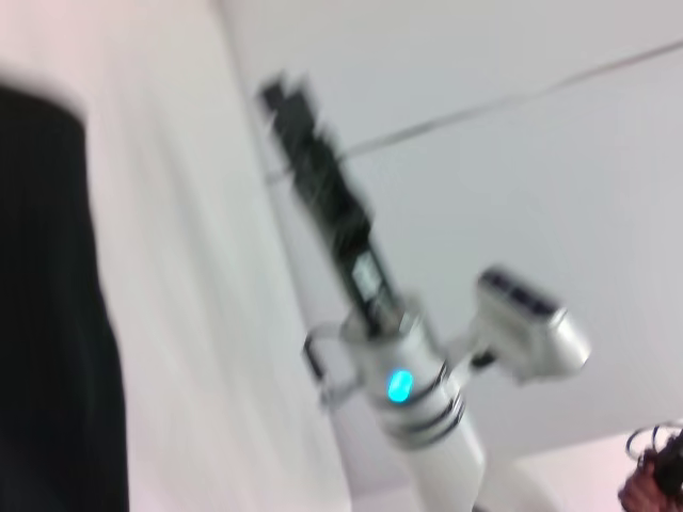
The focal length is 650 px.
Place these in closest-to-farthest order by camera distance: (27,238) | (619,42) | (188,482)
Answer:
1. (27,238)
2. (188,482)
3. (619,42)

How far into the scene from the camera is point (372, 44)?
2.163 feet

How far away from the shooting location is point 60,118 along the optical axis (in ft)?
1.117

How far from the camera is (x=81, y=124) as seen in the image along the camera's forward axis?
362 mm

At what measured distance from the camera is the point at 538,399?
704mm

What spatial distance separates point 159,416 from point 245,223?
0.965 feet

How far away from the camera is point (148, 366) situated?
0.365 meters

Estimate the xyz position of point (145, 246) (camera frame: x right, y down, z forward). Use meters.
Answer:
(-0.116, -0.008, 0.403)

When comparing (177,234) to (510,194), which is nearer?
(177,234)

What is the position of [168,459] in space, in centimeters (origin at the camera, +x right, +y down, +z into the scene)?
(-9.0, 10.9, 35.7)

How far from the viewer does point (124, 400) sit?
0.318 metres

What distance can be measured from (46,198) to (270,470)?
0.289 m

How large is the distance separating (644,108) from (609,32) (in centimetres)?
8.0

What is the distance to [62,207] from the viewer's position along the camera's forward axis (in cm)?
31.5

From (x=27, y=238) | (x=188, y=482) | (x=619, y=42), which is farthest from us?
(x=619, y=42)

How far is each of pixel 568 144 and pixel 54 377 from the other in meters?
0.536

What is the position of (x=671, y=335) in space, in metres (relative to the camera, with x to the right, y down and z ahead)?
(0.346, 0.078, 0.673)

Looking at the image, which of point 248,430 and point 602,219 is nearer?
point 248,430

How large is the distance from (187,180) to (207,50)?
0.216 meters

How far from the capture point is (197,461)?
390 mm

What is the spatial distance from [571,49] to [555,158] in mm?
104

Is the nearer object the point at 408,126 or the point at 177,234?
the point at 177,234

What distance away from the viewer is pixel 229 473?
0.428 m
